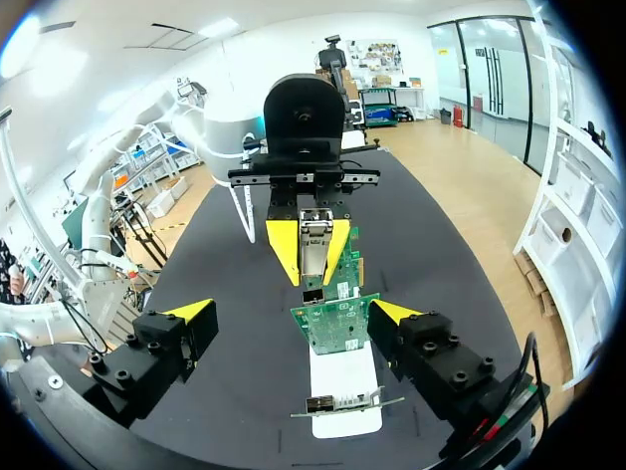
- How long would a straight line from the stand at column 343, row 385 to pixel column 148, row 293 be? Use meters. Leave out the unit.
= 1.250
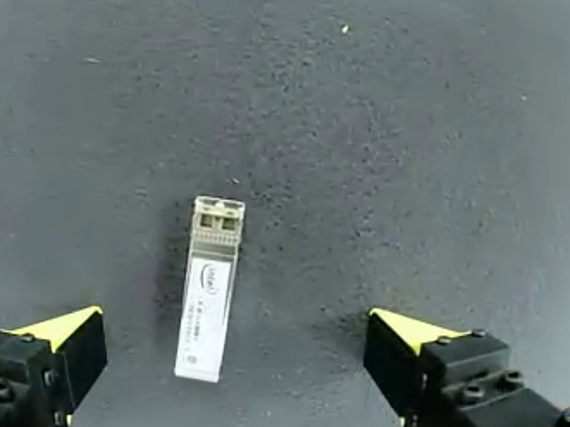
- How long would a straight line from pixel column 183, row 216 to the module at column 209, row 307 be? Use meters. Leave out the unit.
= 0.029
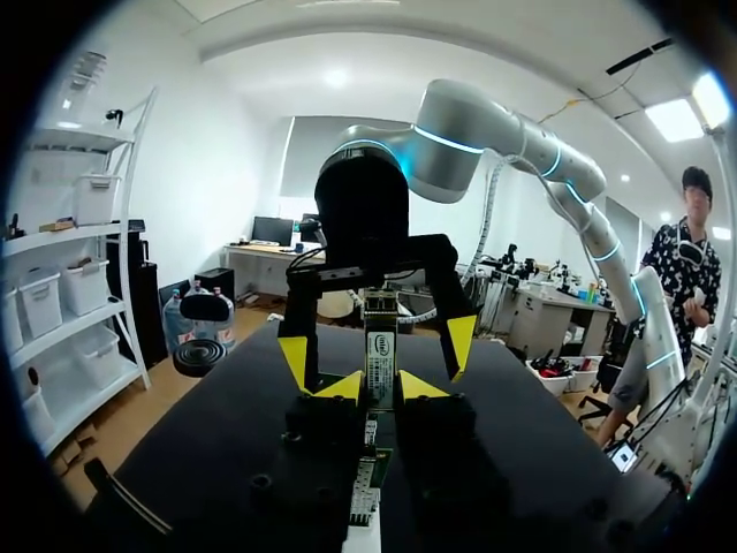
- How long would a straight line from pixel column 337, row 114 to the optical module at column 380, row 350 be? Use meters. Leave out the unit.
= 3.480
